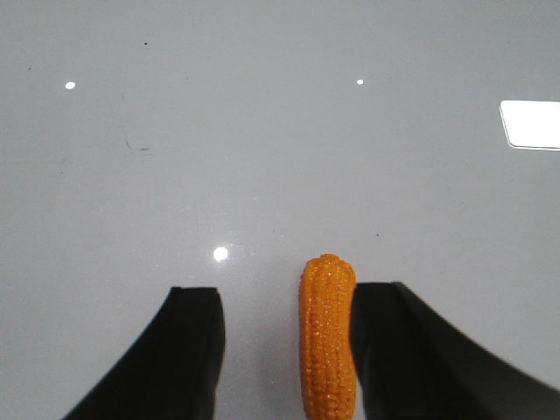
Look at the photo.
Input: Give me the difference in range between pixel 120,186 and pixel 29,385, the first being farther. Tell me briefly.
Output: The additional distance from the camera to pixel 120,186, beyond pixel 29,385, is 12 centimeters.
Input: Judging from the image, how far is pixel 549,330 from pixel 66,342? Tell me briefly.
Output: The distance separating pixel 549,330 and pixel 66,342 is roughly 39 centimeters.
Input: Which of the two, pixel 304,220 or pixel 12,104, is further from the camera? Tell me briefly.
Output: Comparing how far pixel 304,220 and pixel 12,104 are from the camera, the farther is pixel 12,104.
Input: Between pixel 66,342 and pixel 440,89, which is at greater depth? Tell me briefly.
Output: Of the two, pixel 66,342 and pixel 440,89, the farther is pixel 440,89.
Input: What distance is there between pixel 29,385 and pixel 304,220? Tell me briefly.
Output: Measured point to point, pixel 29,385 and pixel 304,220 are 27 centimeters apart.
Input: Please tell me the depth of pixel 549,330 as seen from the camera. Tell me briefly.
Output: Looking through the camera, pixel 549,330 is about 35 centimeters away.
